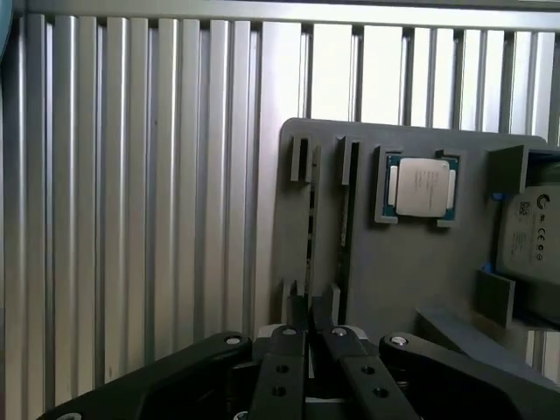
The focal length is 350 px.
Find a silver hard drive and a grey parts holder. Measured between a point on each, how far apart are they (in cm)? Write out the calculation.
Silver hard drive: at (529, 232), depth ≈ 22.8 cm
Grey parts holder: at (402, 279), depth ≈ 26.5 cm
Gap across the image ≈ 8.2 cm
Depth gap = 26.5 − 22.8 = 3.7 cm
Total distance = √(gap across the image² + depth gap²) = √(8.2² + 3.7²) = 9.0 cm
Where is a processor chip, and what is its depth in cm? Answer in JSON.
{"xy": [422, 185], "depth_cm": 24.9}
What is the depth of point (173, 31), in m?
0.268
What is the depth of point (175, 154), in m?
0.270
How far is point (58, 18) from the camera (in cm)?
26.6
